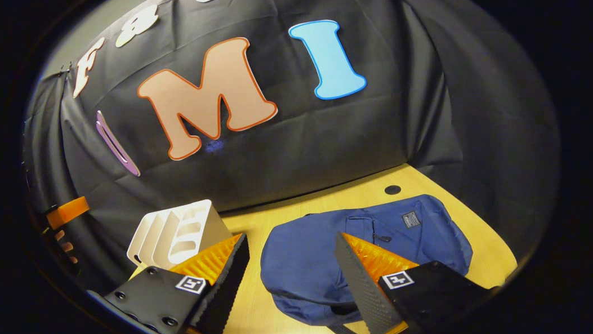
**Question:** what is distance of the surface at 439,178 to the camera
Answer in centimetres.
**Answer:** approx. 52.7 cm

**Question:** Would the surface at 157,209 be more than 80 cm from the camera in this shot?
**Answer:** no

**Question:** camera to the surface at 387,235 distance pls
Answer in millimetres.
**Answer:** approx. 295 mm

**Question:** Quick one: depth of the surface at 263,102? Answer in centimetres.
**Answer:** approx. 46.4 cm

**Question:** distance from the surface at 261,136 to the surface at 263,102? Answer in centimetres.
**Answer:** approx. 10.9 cm

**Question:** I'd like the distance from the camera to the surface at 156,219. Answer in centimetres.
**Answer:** approx. 50.1 cm

